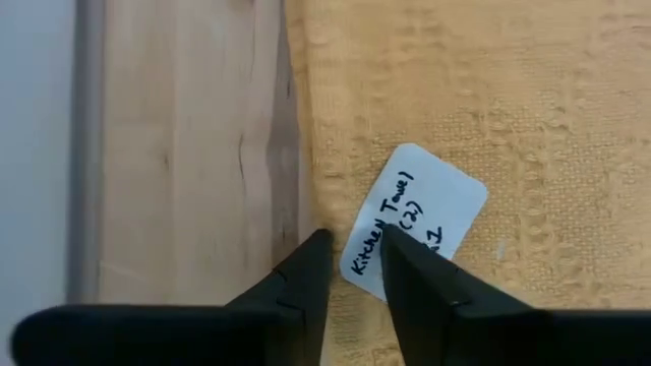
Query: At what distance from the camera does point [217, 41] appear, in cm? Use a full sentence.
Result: From the look of it, point [217, 41] is 11.8 cm from the camera.
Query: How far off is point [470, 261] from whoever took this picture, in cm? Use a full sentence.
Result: Point [470, 261] sits 11.4 cm from the camera.
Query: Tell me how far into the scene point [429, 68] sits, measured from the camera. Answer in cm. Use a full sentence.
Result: Point [429, 68] is at a depth of 11.5 cm.
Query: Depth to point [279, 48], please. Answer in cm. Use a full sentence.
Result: Point [279, 48] has a depth from the camera of 11.6 cm.
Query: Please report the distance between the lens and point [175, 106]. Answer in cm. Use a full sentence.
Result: From the viewpoint of this photo, point [175, 106] is 11.7 cm away.
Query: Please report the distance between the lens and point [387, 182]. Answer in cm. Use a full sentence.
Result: The scene depth at point [387, 182] is 11.3 cm.
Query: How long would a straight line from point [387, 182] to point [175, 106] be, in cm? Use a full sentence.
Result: As the crow flies, point [387, 182] to point [175, 106] is 7.9 cm.
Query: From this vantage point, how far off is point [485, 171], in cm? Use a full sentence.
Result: Seen from the camera, point [485, 171] lies at a depth of 11.4 cm.
